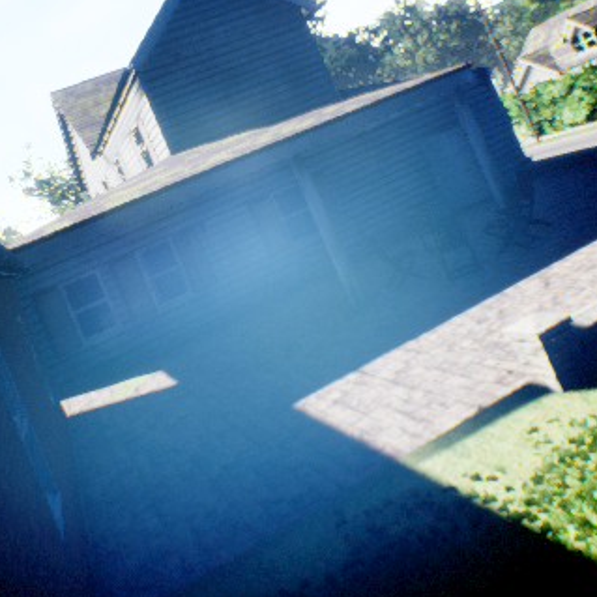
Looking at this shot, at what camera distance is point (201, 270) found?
15.4 meters

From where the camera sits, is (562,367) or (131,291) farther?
(131,291)

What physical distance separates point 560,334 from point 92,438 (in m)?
7.31

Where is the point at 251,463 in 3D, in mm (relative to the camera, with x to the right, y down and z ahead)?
(-573, 1812, 7127)

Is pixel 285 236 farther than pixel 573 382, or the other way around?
pixel 285 236

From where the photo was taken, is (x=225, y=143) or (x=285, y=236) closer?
(x=225, y=143)

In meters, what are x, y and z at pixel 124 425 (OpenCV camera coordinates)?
(-2.97, 2.14, 10.24)

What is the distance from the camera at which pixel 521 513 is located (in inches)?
196

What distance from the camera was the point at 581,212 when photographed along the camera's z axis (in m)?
12.4

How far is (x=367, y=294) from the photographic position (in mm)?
12580

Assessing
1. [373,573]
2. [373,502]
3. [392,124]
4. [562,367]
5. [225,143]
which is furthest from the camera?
[392,124]

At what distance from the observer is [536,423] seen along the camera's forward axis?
20.3 feet

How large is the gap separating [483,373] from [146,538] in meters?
3.97

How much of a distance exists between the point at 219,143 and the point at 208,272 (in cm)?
346

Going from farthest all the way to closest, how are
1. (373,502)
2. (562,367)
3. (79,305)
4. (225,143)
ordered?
1. (79,305)
2. (225,143)
3. (562,367)
4. (373,502)

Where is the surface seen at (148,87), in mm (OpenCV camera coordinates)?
(-3863, -5497, 14647)

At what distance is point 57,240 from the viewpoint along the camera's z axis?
924 centimetres

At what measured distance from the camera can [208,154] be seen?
40.2ft

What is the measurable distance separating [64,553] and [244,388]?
5.13 meters

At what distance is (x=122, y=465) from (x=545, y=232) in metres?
8.50

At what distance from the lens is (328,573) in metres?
4.96

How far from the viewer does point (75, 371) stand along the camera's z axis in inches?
559

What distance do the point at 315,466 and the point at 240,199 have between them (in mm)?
10319
